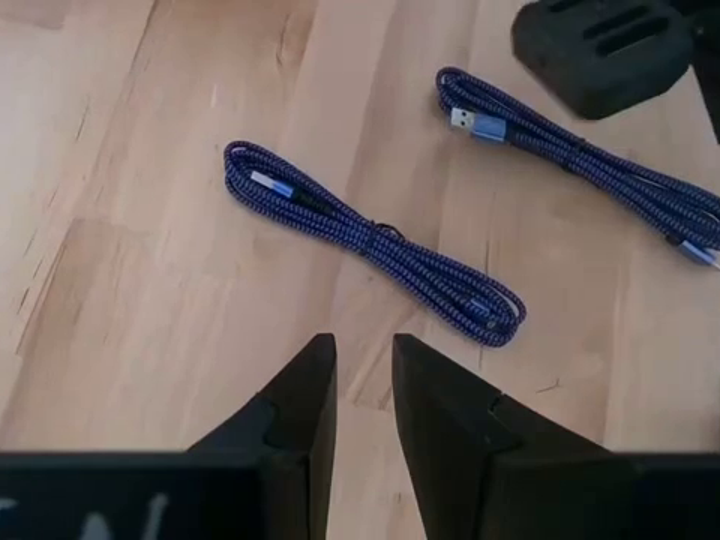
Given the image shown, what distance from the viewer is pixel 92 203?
0.240 meters

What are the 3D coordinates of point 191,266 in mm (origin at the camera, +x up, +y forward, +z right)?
(2, 237, -85)

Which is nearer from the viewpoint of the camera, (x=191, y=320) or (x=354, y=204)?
(x=191, y=320)

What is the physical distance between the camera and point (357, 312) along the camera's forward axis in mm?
239

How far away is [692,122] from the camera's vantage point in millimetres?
282

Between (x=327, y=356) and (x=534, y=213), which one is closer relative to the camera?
(x=327, y=356)

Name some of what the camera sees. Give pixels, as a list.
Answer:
- blue braided USB cable (372, 240)

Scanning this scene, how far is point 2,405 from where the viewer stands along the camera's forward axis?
0.696 ft

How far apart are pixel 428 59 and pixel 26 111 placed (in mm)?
223

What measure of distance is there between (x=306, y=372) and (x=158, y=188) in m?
0.197

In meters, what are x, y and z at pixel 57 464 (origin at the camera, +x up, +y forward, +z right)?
(-0.014, 0.034, -0.022)

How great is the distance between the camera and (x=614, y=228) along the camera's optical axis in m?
0.263

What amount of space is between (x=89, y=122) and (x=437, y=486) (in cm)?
26.1

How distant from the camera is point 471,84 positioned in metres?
0.263

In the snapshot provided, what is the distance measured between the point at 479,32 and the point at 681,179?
0.450ft

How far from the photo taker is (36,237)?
9.17 inches

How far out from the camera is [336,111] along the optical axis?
265 mm

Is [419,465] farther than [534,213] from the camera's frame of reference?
No
